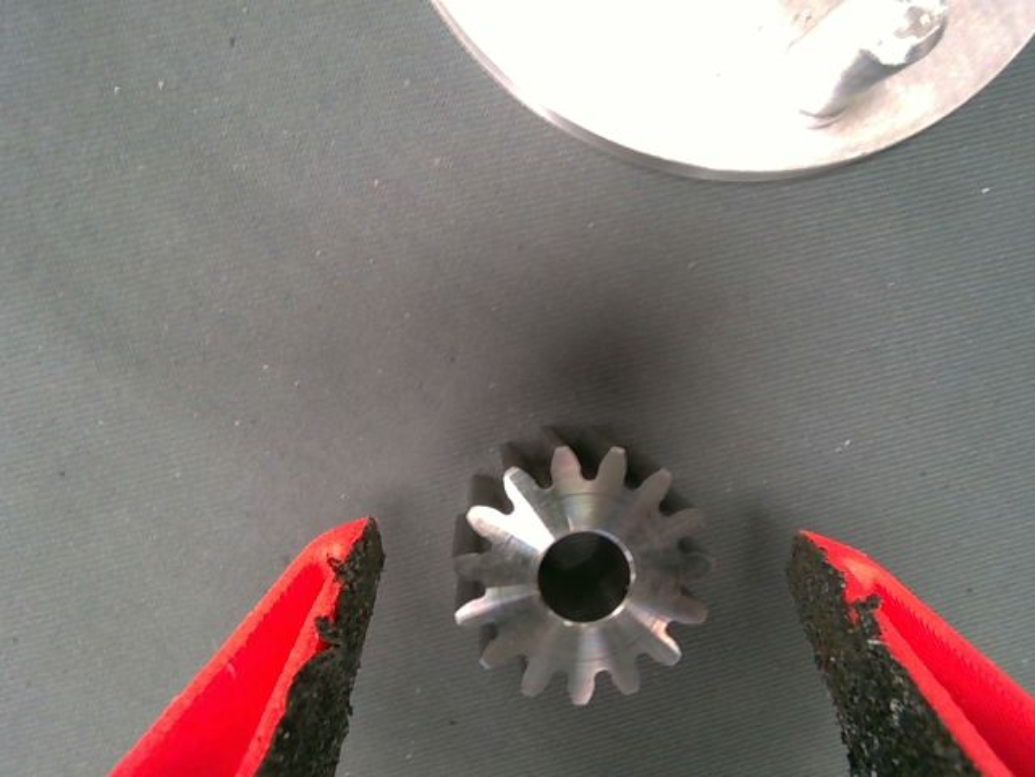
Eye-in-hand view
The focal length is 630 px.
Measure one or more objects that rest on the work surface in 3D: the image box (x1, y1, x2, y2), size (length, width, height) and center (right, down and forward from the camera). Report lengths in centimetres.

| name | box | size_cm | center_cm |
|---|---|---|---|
| silver metal gear | [454, 445, 710, 704] | [3.9, 3.8, 2.6] | [1.0, 2.8, 10.9] |

